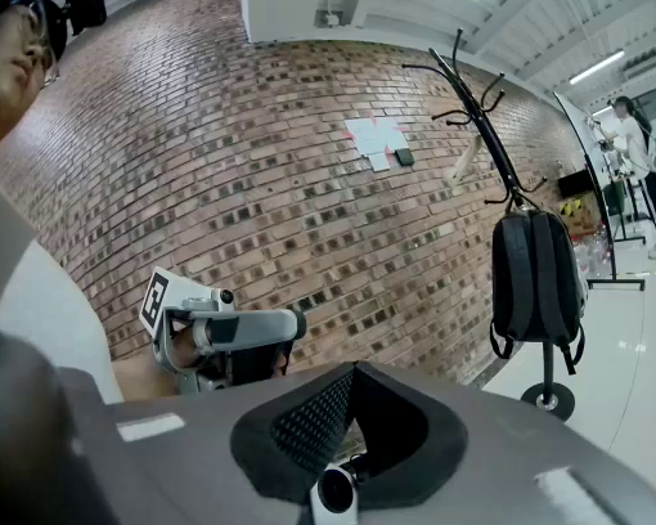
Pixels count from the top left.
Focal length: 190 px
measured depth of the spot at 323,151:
82 cm
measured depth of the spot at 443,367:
82 cm
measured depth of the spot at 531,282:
39 cm
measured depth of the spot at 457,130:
96 cm
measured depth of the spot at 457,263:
87 cm
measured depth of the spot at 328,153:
82 cm
